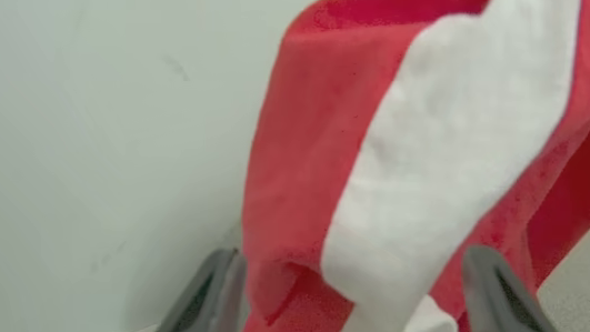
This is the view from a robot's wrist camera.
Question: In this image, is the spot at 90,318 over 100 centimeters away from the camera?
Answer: No

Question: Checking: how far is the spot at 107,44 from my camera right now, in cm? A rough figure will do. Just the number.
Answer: 55

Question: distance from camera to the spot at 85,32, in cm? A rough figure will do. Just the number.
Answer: 53

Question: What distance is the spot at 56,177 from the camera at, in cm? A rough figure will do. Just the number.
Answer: 56

